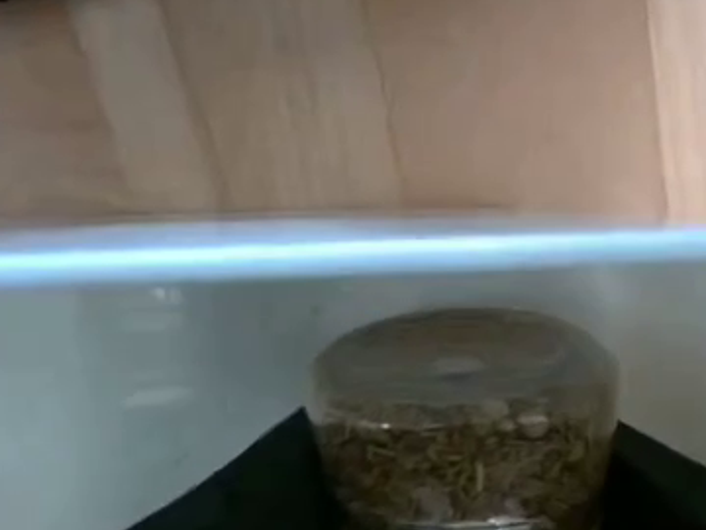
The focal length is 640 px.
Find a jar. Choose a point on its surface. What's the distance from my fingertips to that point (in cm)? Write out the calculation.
Where the fingertips would meet: pixel (449, 427), depth ≈ 11.0 cm
Jar: pixel (459, 407), depth ≈ 7.4 cm
Forward = object depth - fingertip depth = 7.4 - 11.0 = -3.6 cm
Right of the fingertips ≈ -0.2 cm
Down from the fingertips ≈ -0.8 cm
Distance = √(forward² + right² + down²) = √((-3.6)² + (-0.2)² + (-0.8)²) = 3.7 cm
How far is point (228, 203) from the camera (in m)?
0.103
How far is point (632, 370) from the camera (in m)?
0.116
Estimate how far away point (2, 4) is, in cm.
9.3
